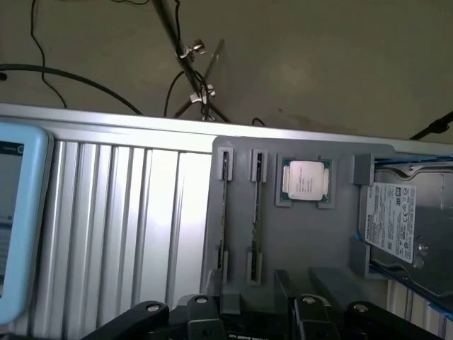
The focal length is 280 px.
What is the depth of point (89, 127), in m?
0.327
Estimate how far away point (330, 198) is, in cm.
30.4
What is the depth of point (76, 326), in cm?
32.4
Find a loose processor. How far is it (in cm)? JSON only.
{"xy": [306, 179], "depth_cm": 30.1}
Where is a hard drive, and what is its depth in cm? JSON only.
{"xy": [400, 220], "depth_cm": 23.4}
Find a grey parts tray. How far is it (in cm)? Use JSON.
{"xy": [304, 241], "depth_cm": 31.5}
